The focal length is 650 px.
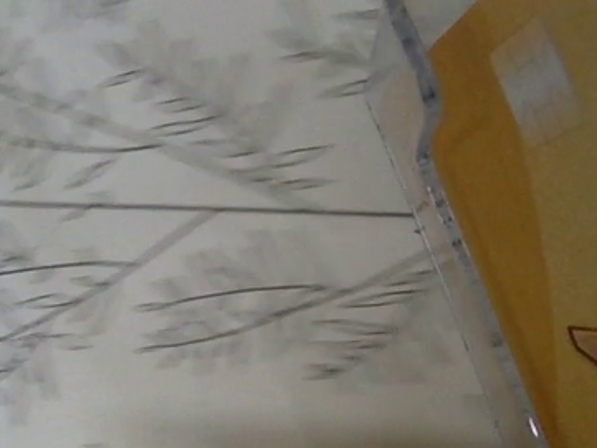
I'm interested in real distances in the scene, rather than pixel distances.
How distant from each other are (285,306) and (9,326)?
4.8 cm

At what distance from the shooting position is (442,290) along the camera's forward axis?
3.59 inches

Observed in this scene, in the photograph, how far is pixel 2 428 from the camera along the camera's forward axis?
105 mm

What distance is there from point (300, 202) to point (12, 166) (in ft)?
0.163

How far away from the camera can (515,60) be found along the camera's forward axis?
0.067 meters

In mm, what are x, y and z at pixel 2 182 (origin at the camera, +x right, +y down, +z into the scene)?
(-50, -7, 106)

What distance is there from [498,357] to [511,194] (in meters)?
0.026

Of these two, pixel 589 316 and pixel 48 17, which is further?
pixel 48 17

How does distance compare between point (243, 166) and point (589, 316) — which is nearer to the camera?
point (589, 316)

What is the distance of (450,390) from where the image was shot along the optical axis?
0.091 meters

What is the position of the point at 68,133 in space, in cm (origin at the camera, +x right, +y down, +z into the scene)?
(-3.7, -1.5, 10.4)

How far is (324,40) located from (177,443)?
0.214 feet

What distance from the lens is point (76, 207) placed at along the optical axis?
10.3cm

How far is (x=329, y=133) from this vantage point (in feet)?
0.312

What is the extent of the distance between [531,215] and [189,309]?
0.052 meters

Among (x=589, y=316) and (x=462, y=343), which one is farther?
(x=462, y=343)

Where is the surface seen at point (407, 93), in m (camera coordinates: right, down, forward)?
(0.015, -0.017, 0.089)

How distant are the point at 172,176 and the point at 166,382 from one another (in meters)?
0.032

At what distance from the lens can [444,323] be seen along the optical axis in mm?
91

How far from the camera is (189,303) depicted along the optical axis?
99mm

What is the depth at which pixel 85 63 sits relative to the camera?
0.339ft
